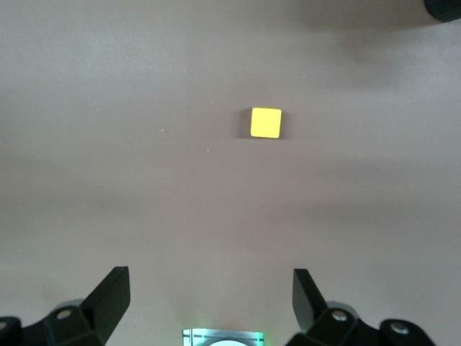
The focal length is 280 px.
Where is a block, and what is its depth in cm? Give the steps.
Pixel: (266, 122)
Opposite edges: (250, 122), (281, 123)
Apparent span = sqrt((281 - 250)^2 + (123 - 122)^2) = 31 px
Physical span: about 5.4 cm
Distance = focal length * physical span / apparent span = 280 * 5.4 / 31 = 48.8 cm
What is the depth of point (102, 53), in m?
0.51
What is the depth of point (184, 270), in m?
0.63
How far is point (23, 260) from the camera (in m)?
0.64
